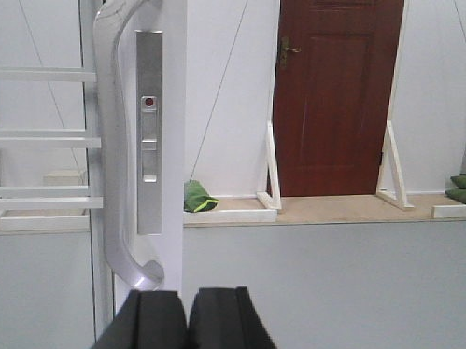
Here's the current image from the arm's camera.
Input: open gripper how much for the lock plate at x=148, y=132?
Output: 2.5 centimetres
Input: What is the longest measurement of the lock plate at x=148, y=132?
Output: 21.3 centimetres
Input: the depth at the handle at x=111, y=139?
Output: 46.9 centimetres
